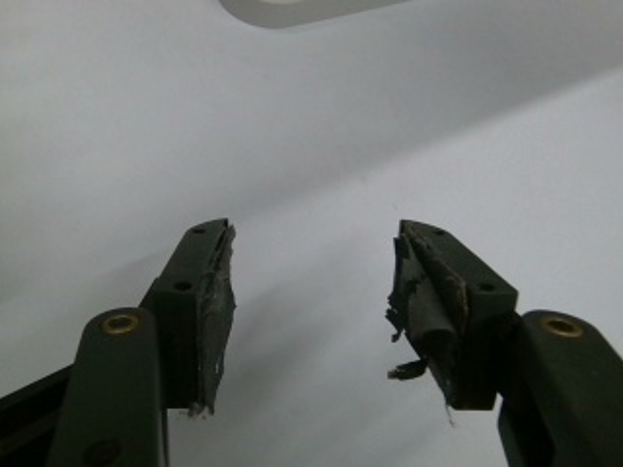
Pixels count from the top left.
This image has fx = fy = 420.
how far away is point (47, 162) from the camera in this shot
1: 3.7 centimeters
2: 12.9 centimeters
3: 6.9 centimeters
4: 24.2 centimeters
2
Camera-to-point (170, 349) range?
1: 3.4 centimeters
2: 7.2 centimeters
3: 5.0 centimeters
2
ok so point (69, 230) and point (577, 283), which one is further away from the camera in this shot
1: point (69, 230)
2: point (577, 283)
2
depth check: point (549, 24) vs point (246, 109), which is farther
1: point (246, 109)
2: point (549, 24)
2
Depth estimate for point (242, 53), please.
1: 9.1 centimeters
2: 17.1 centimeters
2
